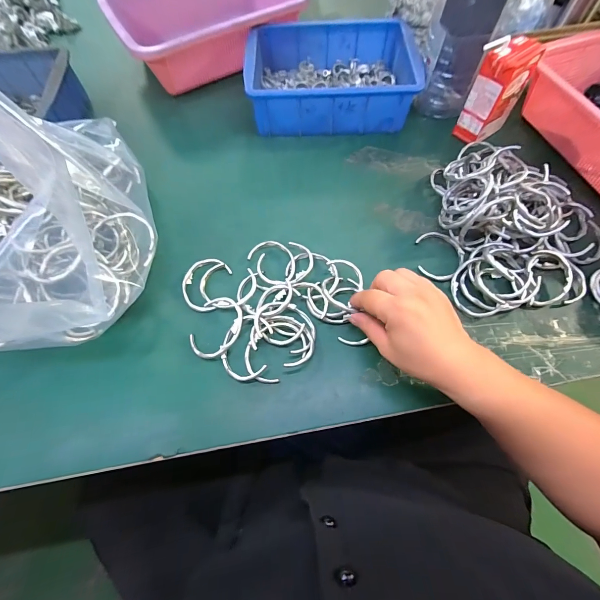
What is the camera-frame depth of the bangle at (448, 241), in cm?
37.3
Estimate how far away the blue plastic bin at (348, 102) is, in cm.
47.1
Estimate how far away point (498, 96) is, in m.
0.399
